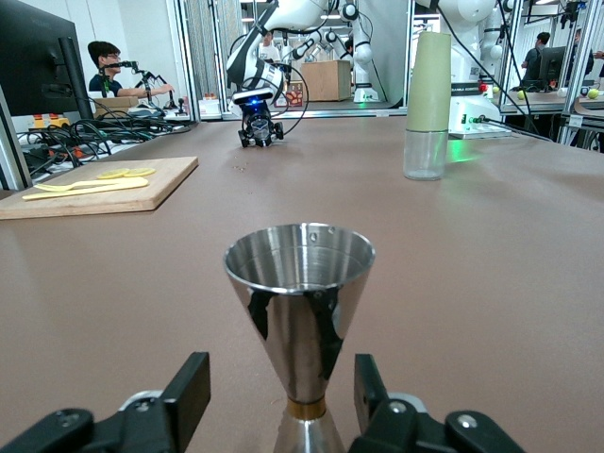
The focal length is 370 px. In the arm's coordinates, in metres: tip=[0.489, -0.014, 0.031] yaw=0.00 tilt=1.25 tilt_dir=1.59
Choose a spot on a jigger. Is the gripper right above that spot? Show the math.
Jigger: at (298, 276)
Going straight down, the gripper lands at: (290, 438)
Error right in the picture ≈ 0.011 m
Error up in the picture ≈ -0.014 m (measured in the arm's xy plane; from this camera angle, the point appears above the landing spot)
Picture right, in the arm's axes = (cos(yaw), sin(yaw)) = (cos(0.00), sin(0.00)) = (1.000, 0.000)
Picture up, in the arm's axes = (-sin(yaw), cos(yaw)) = (0.000, 1.000)
Move = error right · picture right + error up · picture up = 0.011 · (1.000, 0.000) + (-0.014) · (0.000, 1.000) = (0.011, -0.014) m
Target = tip + move = (0.489, -0.014) + (0.011, -0.014) = (0.500, -0.028) m
Distance to move = √(0.011² + (-0.014)²) = 0.018 m
Lined up (within 0.02 m)? 0.018 < 0.02, so yes
